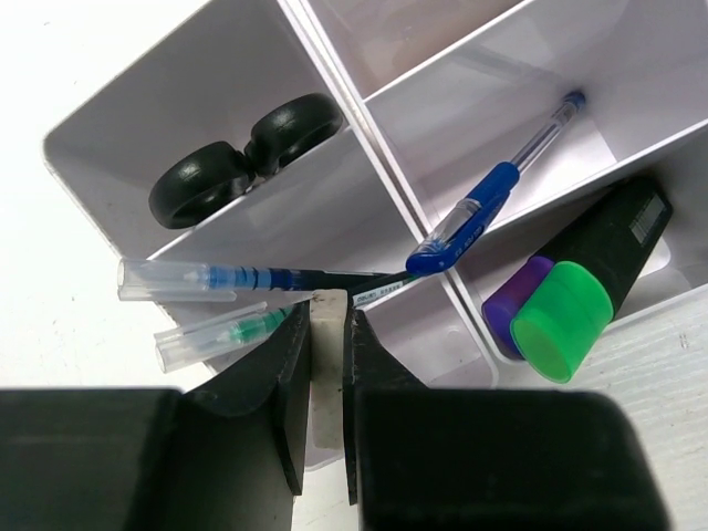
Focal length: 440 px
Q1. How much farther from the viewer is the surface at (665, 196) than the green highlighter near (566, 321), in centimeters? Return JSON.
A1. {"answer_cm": 4.5}

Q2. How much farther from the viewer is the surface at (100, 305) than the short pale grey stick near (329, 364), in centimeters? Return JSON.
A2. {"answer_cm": 17.5}

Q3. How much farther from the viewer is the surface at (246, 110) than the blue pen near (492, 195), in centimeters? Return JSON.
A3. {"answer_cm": 2.3}

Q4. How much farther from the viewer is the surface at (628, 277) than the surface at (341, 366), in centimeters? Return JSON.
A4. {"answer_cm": 2.2}

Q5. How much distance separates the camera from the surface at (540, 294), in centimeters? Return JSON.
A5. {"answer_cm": 13.7}

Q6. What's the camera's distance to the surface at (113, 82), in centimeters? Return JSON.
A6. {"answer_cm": 13.5}

